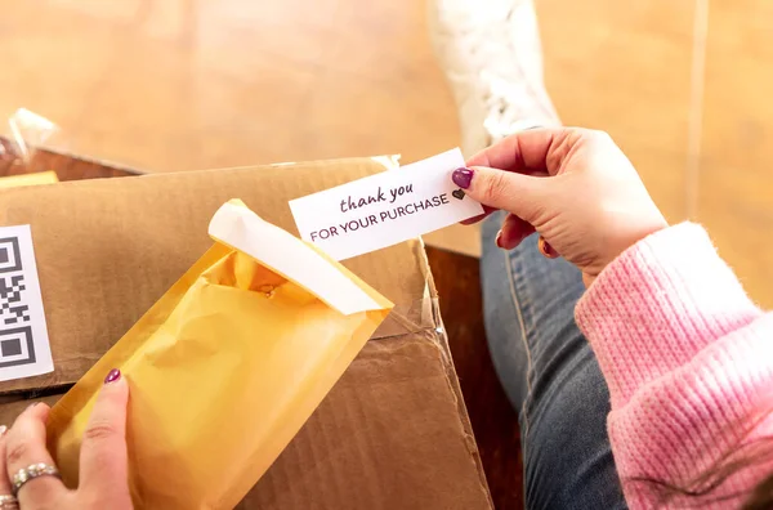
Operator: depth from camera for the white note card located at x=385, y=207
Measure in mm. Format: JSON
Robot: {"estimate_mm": 552}
